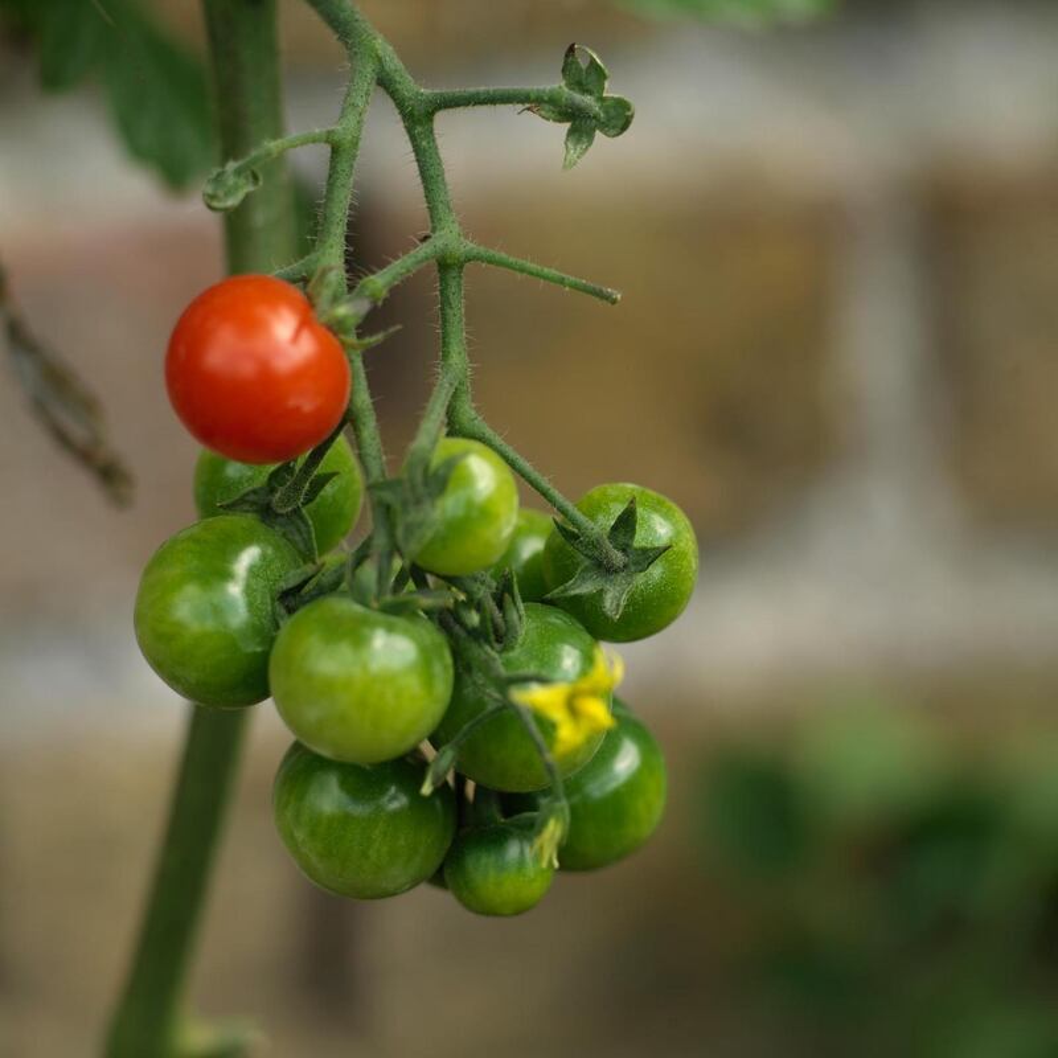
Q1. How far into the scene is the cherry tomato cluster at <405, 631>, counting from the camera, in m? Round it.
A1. 0.33

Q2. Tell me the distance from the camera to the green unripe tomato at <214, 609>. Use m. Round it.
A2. 0.35

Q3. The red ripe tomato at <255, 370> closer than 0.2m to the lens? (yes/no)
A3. No.

